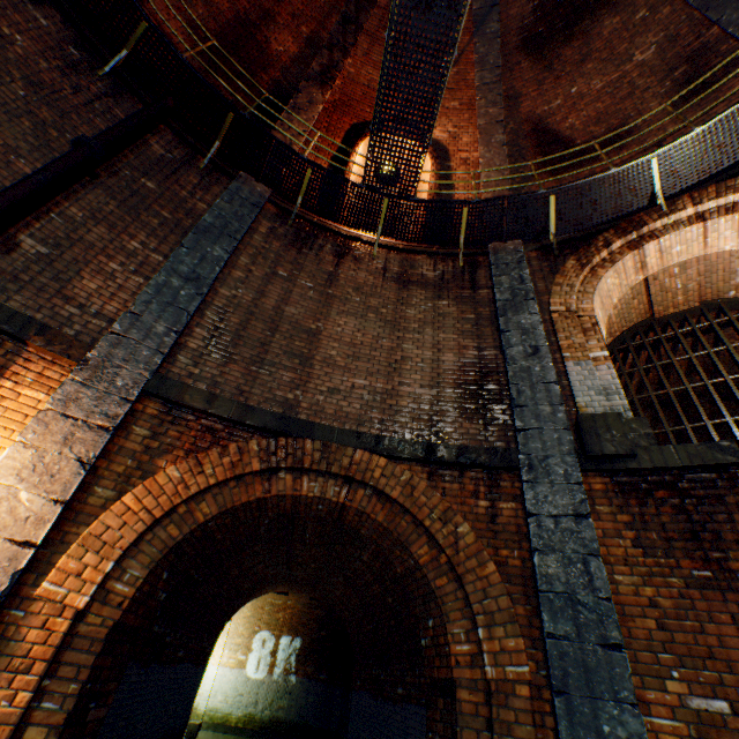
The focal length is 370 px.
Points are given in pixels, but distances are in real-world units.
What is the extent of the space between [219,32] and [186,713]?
666 inches

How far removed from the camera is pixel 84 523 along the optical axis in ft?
11.9

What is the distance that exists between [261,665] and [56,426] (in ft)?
52.8

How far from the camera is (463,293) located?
7270mm

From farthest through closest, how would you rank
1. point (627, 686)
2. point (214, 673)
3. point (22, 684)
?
point (214, 673) → point (627, 686) → point (22, 684)

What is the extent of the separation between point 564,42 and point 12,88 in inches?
453

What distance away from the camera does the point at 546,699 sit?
11.1 feet

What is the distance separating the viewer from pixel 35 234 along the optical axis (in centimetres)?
457

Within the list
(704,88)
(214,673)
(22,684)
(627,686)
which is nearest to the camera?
(22,684)

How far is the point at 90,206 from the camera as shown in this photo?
522 centimetres

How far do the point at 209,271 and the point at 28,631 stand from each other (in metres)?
4.57

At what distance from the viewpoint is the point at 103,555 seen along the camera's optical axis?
3.45 metres

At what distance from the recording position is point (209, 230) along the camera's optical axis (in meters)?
6.18

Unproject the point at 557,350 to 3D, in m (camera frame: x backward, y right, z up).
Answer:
(-5.94, 3.02, 0.31)

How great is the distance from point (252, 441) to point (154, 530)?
1337 millimetres

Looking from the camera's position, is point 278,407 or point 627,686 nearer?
point 627,686

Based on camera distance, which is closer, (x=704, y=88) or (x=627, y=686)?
(x=627, y=686)

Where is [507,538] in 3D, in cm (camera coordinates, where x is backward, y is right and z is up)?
(-430, 161, -197)

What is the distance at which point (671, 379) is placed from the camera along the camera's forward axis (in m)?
9.94

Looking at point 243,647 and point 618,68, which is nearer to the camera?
point 618,68

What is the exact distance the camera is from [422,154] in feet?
22.4

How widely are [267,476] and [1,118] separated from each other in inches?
224

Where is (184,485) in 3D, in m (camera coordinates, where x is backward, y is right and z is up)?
(-4.06, -2.04, -1.27)
